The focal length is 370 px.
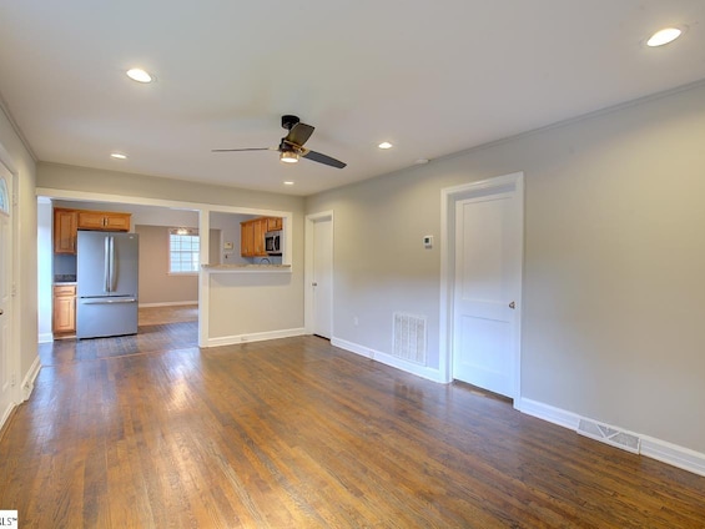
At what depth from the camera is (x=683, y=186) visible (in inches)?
94.7

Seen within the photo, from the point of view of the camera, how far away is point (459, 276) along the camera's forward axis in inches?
160

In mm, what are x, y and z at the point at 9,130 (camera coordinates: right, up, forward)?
(-2804, 1098, 3048)

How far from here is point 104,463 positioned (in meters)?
2.46

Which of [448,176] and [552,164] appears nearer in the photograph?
[552,164]

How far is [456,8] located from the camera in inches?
67.2

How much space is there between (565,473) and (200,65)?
346 cm

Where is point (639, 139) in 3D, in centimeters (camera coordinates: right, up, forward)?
(207, 90, 259)

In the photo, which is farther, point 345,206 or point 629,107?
point 345,206

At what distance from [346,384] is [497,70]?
10.6 feet

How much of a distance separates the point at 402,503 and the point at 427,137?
2.95 meters

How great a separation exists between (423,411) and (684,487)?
5.85ft

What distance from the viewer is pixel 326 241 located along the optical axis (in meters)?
6.23

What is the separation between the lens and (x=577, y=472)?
235 cm

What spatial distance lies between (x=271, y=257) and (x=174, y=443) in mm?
4894

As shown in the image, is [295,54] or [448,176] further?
[448,176]

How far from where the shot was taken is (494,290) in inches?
146

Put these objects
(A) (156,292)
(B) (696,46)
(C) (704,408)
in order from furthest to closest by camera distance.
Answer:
(A) (156,292) > (C) (704,408) > (B) (696,46)

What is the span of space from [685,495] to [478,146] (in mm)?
3072

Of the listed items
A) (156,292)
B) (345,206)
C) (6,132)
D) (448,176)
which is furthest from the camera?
(156,292)

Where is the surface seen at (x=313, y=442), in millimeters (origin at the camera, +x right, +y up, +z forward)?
(-288, -1335, 2752)

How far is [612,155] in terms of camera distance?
8.96 ft

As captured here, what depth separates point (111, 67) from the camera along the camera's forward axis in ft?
7.52
